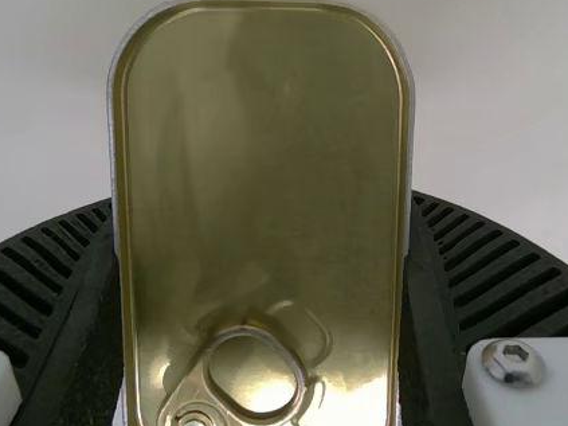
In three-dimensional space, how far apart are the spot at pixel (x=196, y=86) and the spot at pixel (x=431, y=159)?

Estimated: 0.130 meters.

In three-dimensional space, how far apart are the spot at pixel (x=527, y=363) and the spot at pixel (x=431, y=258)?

Estimated: 0.032 meters.

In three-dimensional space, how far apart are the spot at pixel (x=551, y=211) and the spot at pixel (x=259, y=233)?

Estimated: 0.152 meters.

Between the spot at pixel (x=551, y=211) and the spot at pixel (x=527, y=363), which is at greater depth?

The farther one is the spot at pixel (x=551, y=211).

